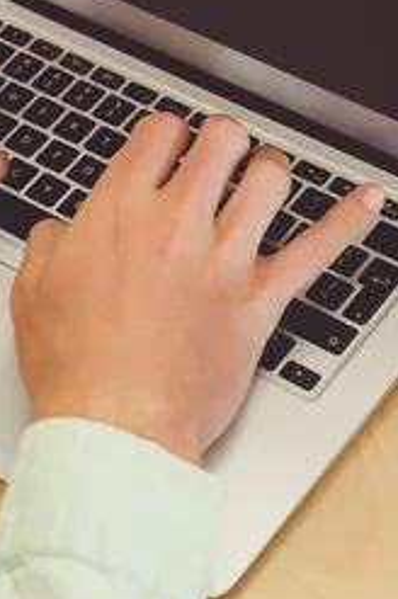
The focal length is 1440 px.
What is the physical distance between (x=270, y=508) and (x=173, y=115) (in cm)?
22

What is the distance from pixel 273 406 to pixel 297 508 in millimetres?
50

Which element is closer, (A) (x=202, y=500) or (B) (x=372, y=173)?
(A) (x=202, y=500)

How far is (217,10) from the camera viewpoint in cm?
81

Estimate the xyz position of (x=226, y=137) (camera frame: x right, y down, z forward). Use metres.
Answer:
(0.01, -0.08, 0.74)

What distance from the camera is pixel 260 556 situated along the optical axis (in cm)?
67

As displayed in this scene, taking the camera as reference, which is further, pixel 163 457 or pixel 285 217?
pixel 285 217

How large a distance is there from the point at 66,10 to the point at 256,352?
305 mm

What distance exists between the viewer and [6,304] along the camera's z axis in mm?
751

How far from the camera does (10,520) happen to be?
62 centimetres

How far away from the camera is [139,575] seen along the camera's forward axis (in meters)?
0.60

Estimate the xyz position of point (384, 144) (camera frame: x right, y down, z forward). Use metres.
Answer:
(0.10, -0.08, 0.78)

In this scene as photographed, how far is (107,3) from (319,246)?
239 millimetres

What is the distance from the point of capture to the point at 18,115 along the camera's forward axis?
32.5 inches

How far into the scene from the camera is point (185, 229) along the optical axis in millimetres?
706

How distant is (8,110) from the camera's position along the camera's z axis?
0.83 m

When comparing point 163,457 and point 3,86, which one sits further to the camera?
point 3,86

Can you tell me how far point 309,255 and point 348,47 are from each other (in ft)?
0.43

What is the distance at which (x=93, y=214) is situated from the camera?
2.37ft

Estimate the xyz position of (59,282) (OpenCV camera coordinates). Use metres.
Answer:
(-0.07, -0.01, 0.70)

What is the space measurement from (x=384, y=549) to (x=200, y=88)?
0.30m
